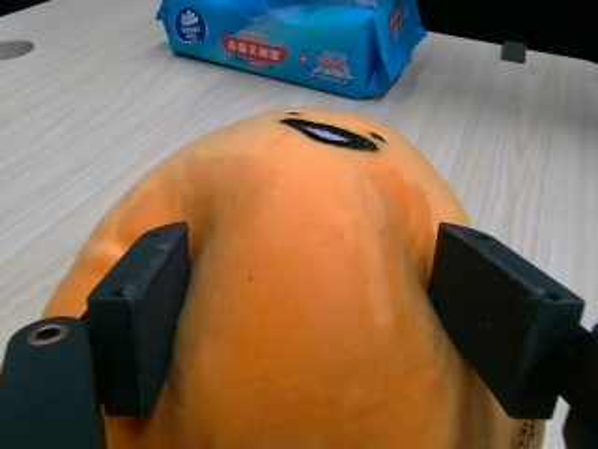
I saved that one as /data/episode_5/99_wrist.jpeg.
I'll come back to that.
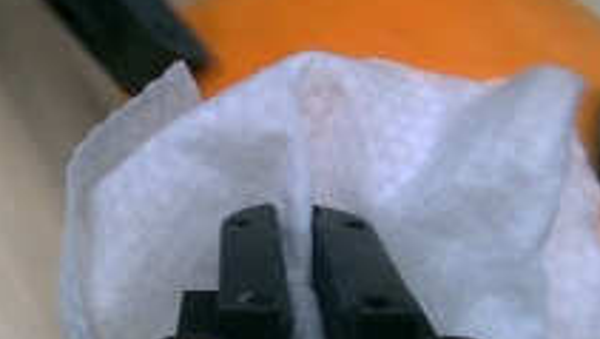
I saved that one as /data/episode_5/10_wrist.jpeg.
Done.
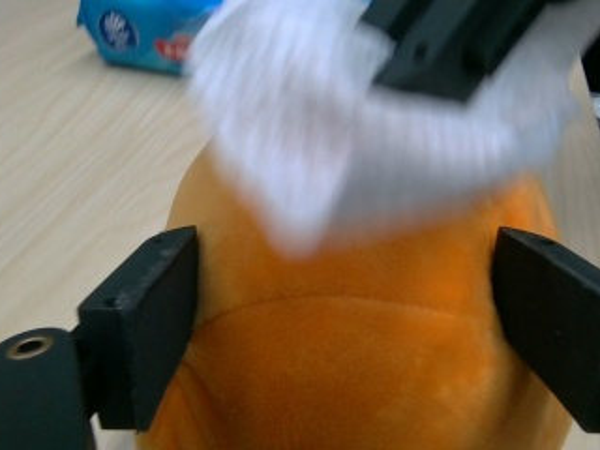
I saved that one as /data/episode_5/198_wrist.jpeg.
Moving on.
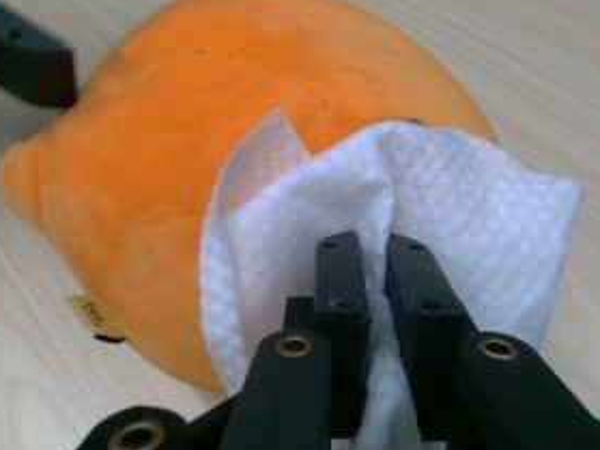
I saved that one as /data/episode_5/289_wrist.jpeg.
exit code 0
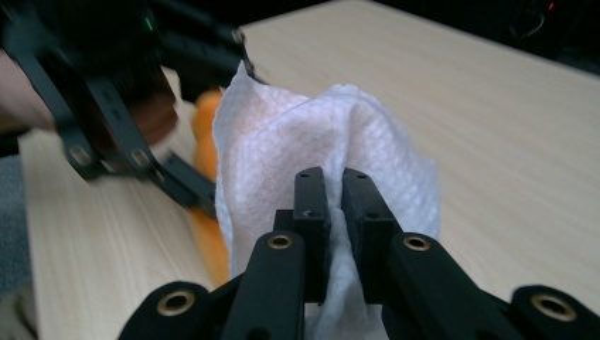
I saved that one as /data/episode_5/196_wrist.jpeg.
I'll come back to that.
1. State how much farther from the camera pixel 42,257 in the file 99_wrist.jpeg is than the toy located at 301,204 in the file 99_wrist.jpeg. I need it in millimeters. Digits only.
109
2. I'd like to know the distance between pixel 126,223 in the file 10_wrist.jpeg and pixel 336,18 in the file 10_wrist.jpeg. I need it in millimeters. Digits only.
63
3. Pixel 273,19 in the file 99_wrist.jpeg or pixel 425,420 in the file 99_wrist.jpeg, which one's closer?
pixel 425,420 in the file 99_wrist.jpeg
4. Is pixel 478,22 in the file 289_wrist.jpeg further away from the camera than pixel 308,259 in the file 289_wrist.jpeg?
Yes
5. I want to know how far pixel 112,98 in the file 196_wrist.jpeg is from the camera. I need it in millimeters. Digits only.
142
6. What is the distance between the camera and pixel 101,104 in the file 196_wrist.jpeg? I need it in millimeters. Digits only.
139
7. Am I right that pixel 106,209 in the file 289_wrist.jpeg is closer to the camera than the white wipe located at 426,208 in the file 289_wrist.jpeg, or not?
No
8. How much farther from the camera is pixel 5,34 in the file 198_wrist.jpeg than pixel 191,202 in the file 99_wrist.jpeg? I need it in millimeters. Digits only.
279
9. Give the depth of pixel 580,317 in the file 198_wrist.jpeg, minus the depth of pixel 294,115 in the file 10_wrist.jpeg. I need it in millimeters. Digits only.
-44
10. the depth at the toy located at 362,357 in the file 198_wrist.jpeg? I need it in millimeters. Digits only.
78
